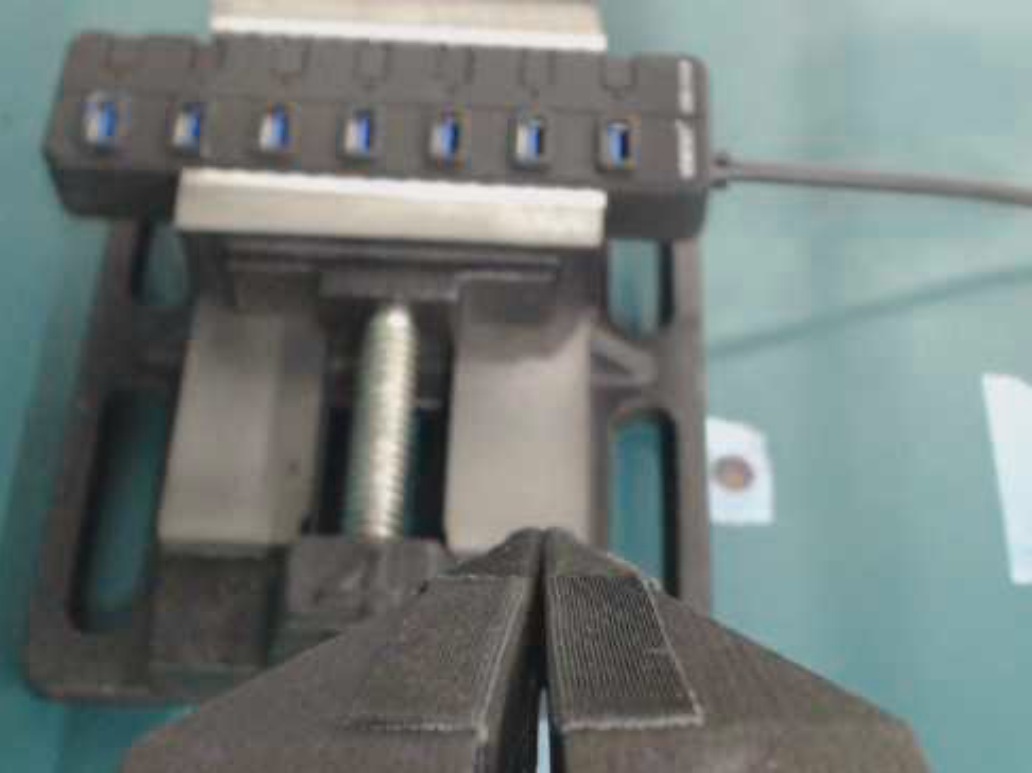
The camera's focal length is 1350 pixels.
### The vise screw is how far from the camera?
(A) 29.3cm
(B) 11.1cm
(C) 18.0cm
A

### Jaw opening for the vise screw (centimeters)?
1.2cm.

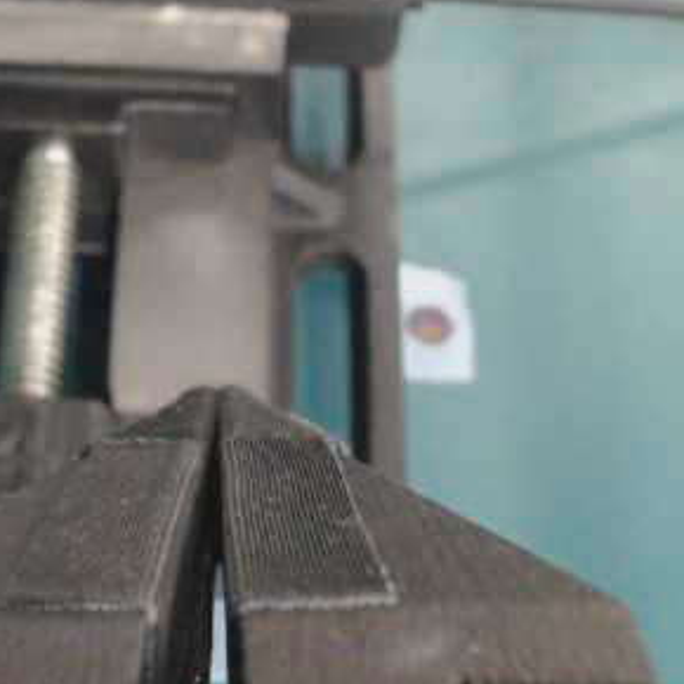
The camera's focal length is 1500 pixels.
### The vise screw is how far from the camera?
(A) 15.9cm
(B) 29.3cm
B

